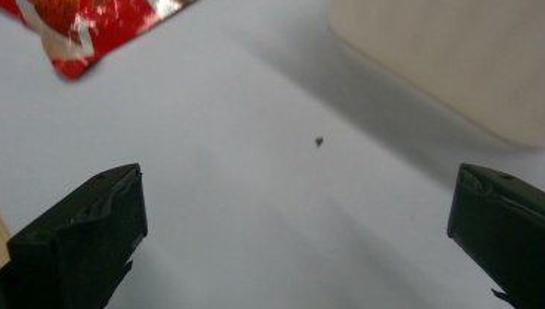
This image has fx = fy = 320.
> So is the surface at (83, 163) further from the camera than 9 centimetres, would you say? Answer yes or no.
yes
> is the camera less than 8.8 centimetres away from the surface at (222, 102)
Answer yes or no.
no
> How far does the surface at (398, 226) sit from the surface at (93, 31), in centimeters?
20.1 centimetres
> which one is more distant the surface at (398, 226) or the surface at (197, 86)
the surface at (197, 86)
> depth of the surface at (468, 93)
Use centimeters.
15.1 centimetres
> Is the surface at (93, 31) at less than 43 centimetres from the camera? Answer yes or no.
yes
